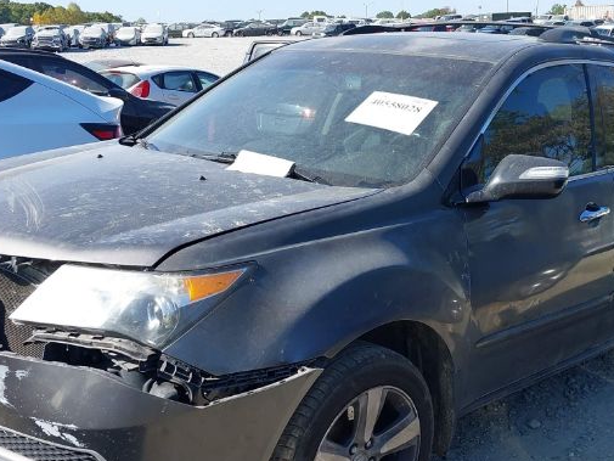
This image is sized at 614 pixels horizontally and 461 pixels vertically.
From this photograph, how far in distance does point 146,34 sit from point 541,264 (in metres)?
59.5

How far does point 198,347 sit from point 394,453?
39.5 inches

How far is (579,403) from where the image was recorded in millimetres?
4562

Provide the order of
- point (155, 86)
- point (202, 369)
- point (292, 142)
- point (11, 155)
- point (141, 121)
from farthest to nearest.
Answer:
point (155, 86)
point (141, 121)
point (11, 155)
point (292, 142)
point (202, 369)

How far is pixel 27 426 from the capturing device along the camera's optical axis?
260 cm

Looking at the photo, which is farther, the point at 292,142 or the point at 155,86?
the point at 155,86

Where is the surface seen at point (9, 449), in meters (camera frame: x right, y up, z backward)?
(-0.89, -0.65, -2.68)

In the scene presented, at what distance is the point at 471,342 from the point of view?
3383 millimetres

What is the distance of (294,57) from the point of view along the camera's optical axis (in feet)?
14.5

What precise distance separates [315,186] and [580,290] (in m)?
1.40

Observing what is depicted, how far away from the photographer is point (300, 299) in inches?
108

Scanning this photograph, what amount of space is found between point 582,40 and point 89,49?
52.8m

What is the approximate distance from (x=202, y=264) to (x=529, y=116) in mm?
1822

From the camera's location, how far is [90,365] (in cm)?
264

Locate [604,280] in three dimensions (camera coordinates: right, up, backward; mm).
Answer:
(1395, -232, -4071)

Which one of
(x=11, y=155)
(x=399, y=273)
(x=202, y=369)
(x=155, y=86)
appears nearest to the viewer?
(x=202, y=369)

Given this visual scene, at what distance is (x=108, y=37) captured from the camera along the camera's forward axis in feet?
193

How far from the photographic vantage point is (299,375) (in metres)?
2.70

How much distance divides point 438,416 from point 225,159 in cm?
137

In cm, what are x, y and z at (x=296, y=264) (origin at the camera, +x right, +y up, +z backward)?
(-3, -11, -279)

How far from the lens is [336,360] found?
112 inches

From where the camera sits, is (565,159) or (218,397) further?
(565,159)

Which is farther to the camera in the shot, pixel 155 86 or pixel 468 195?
pixel 155 86
